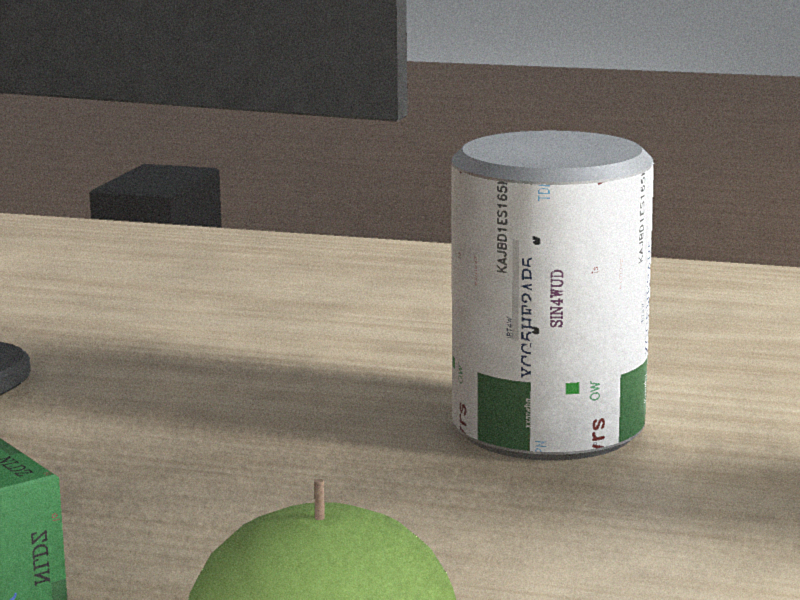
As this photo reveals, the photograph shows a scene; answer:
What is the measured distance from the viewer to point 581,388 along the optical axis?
0.66m

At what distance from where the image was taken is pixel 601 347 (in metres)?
0.66

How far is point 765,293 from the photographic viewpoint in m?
0.88

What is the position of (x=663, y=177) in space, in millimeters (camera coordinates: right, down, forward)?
(544, -253, 3787)

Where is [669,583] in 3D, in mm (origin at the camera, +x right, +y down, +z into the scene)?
(85, 89, 576)

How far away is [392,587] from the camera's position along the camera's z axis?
1.467 feet

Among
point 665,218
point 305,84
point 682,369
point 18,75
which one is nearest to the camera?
point 305,84

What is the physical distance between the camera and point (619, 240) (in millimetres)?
655

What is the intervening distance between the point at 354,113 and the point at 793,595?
0.676ft

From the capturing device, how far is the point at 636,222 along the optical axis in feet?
2.16

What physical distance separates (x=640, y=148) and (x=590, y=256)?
0.167ft

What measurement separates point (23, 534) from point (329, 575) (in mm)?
86

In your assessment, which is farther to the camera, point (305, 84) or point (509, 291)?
point (509, 291)

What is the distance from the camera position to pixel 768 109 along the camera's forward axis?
4.48m

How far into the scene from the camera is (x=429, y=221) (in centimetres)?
345.7

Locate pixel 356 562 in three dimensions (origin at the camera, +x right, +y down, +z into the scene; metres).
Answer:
(-0.011, 0.064, 0.448)

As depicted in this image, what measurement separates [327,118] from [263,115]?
0.539 ft

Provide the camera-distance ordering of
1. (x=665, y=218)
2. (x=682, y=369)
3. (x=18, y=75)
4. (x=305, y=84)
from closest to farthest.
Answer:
(x=305, y=84), (x=18, y=75), (x=682, y=369), (x=665, y=218)

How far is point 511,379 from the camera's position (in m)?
0.67

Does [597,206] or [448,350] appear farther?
[448,350]

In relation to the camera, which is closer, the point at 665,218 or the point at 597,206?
the point at 597,206

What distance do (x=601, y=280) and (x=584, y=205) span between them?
2.9 centimetres

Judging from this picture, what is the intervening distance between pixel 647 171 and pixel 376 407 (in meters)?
0.15
